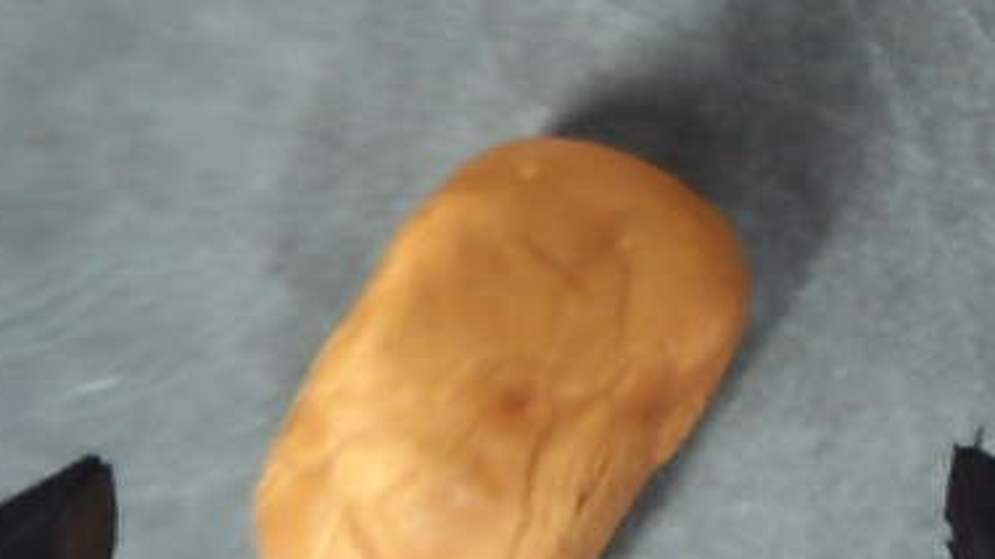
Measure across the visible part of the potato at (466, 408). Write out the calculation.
True size ≈ 4.7 cm
Edges: (341, 325), (626, 515)
Size in pixels = √((626 - 341)² + (515 - 325)²) = 343 px
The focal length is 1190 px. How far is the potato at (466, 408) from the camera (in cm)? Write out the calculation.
Distance from the camera = focal length · true size / size in pixels = 1190 · 4.7 / 343 = 16.3 cm
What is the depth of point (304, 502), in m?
0.162
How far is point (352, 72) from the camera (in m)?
0.204
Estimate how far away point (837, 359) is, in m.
0.187
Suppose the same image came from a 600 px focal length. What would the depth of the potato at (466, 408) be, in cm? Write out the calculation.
Distance from the camera = focal length · true size / size in pixels = 600 · 4.7 / 343 = 8.2 cm
